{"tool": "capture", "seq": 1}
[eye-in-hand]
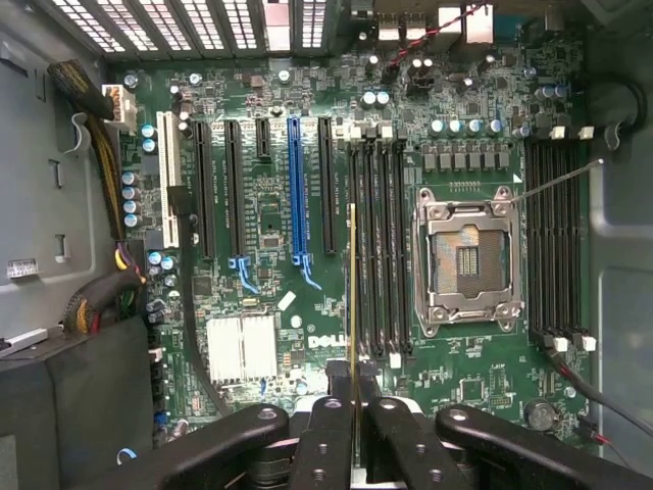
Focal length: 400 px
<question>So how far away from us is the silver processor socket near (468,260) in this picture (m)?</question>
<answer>about 0.278 m</answer>
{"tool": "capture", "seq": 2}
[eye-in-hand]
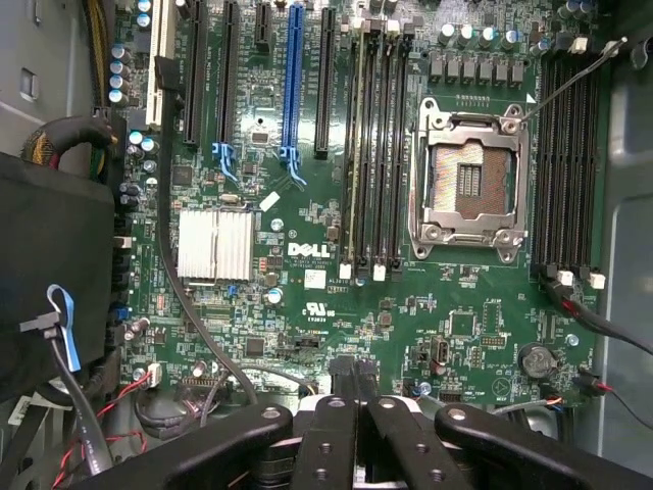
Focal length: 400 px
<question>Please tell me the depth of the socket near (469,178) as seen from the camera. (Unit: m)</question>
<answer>about 0.256 m</answer>
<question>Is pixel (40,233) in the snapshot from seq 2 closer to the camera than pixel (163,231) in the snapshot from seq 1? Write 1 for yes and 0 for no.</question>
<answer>1</answer>
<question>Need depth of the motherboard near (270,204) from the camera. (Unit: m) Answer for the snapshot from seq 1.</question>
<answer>about 0.270 m</answer>
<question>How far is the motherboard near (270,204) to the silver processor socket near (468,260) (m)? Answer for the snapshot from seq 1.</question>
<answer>about 0.141 m</answer>
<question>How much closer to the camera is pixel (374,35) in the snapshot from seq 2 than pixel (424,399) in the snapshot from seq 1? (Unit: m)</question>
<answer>0.041 m</answer>
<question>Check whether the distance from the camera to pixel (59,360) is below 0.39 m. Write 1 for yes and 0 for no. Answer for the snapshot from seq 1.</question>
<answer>1</answer>
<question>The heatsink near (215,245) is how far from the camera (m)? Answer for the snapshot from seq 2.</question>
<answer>about 0.246 m</answer>
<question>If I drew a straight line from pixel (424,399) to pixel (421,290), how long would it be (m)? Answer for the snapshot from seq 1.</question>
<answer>about 0.078 m</answer>
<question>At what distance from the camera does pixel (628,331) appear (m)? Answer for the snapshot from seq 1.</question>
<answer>about 0.258 m</answer>
